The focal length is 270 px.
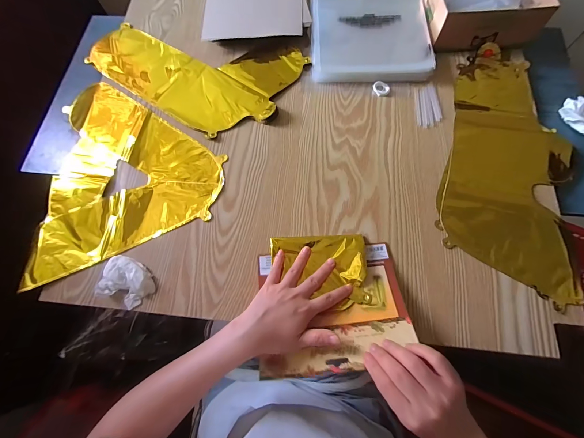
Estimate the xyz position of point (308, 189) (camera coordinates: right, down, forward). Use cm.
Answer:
(2.7, -4.7, 44.3)

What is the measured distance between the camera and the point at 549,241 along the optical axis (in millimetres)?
403

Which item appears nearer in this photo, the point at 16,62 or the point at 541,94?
the point at 541,94

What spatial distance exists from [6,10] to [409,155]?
3.641 ft

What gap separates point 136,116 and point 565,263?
0.742 meters

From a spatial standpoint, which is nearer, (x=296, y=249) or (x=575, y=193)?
(x=296, y=249)

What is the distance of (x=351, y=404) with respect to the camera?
0.428 m

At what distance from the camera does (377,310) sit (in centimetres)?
35.6

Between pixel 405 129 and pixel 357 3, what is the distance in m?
0.296

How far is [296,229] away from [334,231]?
0.059 m

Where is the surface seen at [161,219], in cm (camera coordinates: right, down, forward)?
(-21.3, 0.1, 44.3)

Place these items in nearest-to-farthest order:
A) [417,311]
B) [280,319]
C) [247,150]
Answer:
1. [280,319]
2. [417,311]
3. [247,150]

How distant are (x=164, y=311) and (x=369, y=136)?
16.85 inches

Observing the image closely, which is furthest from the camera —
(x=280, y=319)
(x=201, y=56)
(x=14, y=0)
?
(x=14, y=0)

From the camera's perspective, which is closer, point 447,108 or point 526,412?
point 447,108

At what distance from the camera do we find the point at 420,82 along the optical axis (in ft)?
1.640

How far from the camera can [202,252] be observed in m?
0.419

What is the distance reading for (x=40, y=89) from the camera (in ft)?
2.789

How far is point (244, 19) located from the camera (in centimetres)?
56.3

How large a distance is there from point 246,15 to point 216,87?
0.616 ft

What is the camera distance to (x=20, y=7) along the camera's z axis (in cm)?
76.4

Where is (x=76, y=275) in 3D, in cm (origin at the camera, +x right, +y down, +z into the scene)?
(-33.3, 8.8, 42.1)

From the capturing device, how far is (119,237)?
44.1 cm
